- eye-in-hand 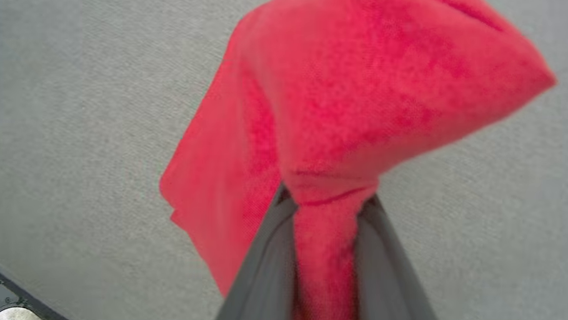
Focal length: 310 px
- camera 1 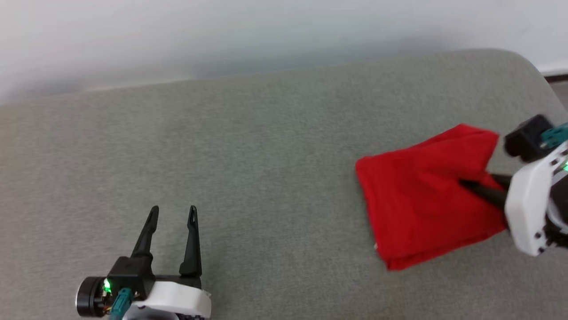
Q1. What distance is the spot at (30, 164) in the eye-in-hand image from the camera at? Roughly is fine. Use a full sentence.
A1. Seen from the camera, the spot at (30, 164) in the eye-in-hand image lies at a depth of 10 inches.

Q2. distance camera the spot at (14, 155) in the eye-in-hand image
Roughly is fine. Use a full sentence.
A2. Relative to the camera, the spot at (14, 155) in the eye-in-hand image sits at a depth of 10 inches.

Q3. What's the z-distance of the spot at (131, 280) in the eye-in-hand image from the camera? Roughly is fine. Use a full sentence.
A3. The distance from the camera to the spot at (131, 280) in the eye-in-hand image is 10 inches.

